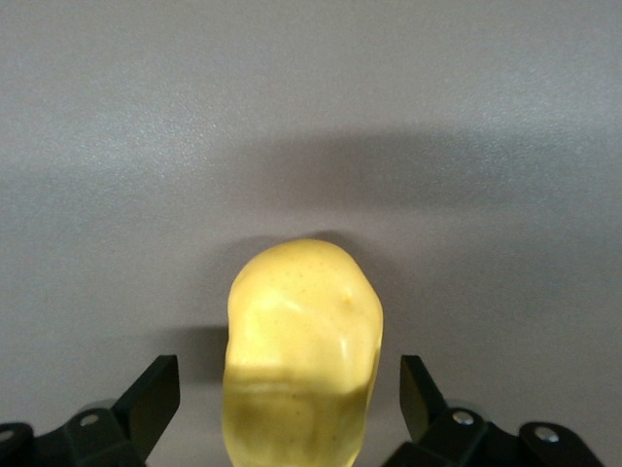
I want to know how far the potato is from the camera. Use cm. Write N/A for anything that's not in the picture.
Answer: ~12.3 cm.
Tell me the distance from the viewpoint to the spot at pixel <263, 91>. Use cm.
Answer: ~14.7 cm.
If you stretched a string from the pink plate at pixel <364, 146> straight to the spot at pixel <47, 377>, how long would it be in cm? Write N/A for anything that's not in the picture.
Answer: N/A
